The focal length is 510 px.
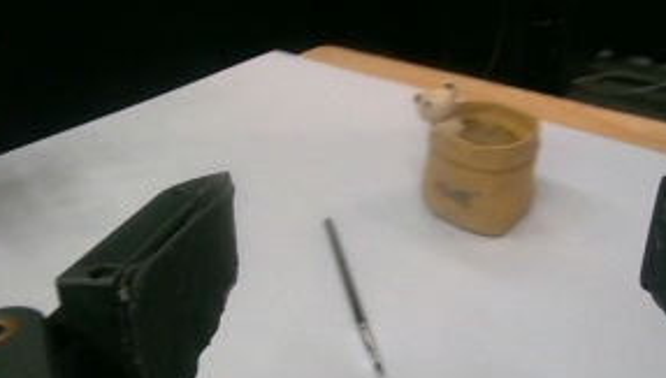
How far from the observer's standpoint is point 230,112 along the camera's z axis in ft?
1.995

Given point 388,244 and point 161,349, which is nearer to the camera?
point 161,349

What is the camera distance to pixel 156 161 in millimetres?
529

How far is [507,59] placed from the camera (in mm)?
1629

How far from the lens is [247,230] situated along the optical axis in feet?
1.349

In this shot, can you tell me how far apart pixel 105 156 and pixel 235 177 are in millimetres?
165

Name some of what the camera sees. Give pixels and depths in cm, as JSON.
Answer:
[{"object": "paintbrush", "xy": [353, 295], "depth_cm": 33.2}]

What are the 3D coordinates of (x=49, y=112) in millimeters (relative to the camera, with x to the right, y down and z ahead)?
(-563, -154, 1072)

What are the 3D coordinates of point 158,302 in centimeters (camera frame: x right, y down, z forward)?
(-2.3, 1.5, 7.2)

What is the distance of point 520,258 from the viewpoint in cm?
33.6

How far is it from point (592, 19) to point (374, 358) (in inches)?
75.04

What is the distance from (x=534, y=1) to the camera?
1.566m

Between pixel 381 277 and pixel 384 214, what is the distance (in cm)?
7.1

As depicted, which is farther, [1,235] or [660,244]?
[1,235]

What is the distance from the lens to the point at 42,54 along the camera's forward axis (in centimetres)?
103.1

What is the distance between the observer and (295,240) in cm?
39.1

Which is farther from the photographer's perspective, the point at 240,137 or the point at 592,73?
the point at 592,73

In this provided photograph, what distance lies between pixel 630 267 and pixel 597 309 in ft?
0.151
